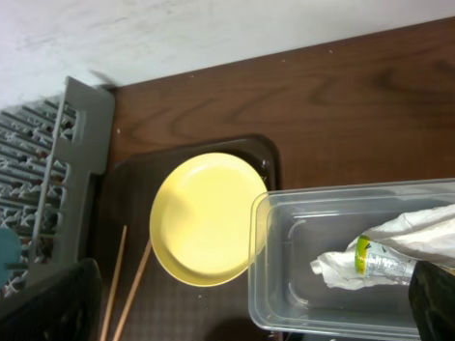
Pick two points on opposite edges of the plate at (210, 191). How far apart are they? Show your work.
Real span ≈ 18.6 cm
Edges: (188, 283), (220, 153)
Span in the image = √((220 - 188)² + (283 - 153)²) = 134 px
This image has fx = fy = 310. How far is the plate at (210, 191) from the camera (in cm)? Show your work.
Distance = focal length × real span / span in the image = 310 × 18.6 / 134 = 43.0 cm
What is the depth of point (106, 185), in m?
0.54
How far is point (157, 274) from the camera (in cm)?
45.4
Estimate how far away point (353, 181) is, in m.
0.40
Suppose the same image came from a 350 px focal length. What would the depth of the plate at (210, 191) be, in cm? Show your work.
Distance = focal length × real span / span in the image = 350 × 18.6 / 134 = 48.6 cm
